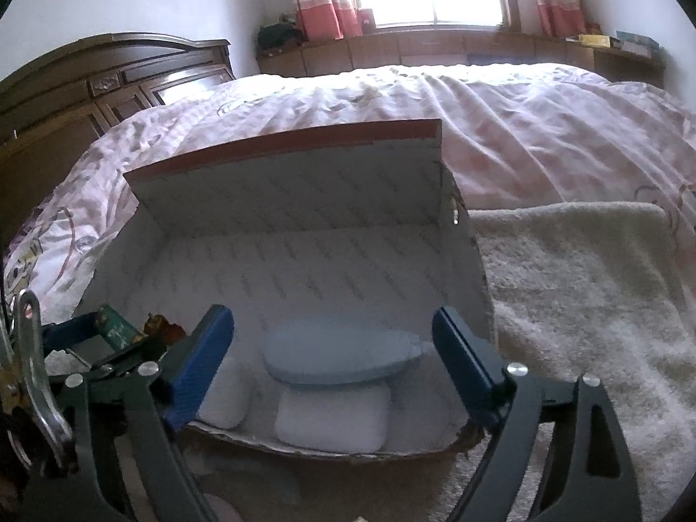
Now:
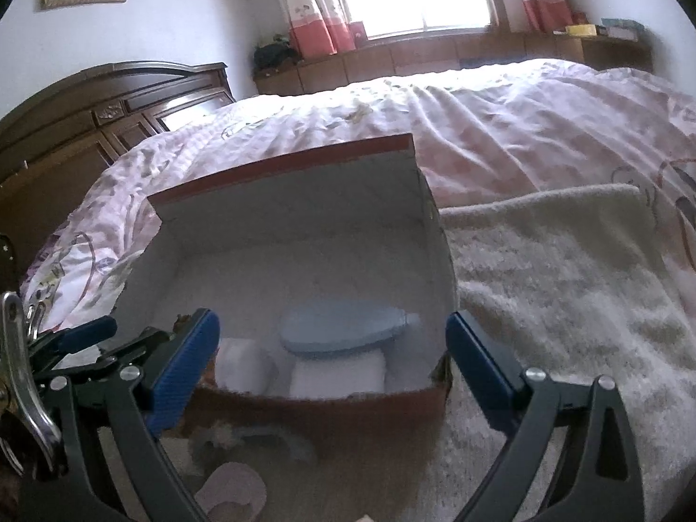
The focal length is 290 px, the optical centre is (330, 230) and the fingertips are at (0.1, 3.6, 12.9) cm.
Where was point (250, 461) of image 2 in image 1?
[225, 494]
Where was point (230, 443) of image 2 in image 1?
[202, 472]
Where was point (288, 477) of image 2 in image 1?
[267, 512]
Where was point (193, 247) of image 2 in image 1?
[175, 230]
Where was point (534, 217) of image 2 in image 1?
[559, 230]
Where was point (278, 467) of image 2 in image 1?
[257, 502]
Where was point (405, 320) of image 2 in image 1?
[421, 350]
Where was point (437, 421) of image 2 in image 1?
[445, 466]
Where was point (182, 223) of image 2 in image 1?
[163, 204]
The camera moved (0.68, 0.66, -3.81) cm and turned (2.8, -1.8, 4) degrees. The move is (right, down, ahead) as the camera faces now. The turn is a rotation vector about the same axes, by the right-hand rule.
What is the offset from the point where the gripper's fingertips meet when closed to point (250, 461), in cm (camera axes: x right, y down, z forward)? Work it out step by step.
Same point in image 1: (225, 494)
Lens distortion: too large to triangulate
Depth ≈ 13.5 cm
Right of the camera ≈ -5.1 cm
Down from the camera ≈ 14.6 cm
From the fingertips = (right, down, depth) − fingertips = (-5.1, 14.6, 13.5) − (0.1, 3.6, 12.9) = (-5.2, 11.0, 0.6) cm
Between the fingers? no
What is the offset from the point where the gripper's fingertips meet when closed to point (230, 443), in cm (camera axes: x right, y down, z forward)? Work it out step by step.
Same point in image 1: (202, 472)
Lens distortion: too large to triangulate
Depth ≈ 13.4 cm
Right of the camera ≈ -6.1 cm
Down from the camera ≈ 13.0 cm
From the fingertips = (right, down, depth) − fingertips = (-6.1, 13.0, 13.4) − (0.1, 3.6, 12.9) = (-6.2, 9.4, 0.5) cm
Between the fingers? no
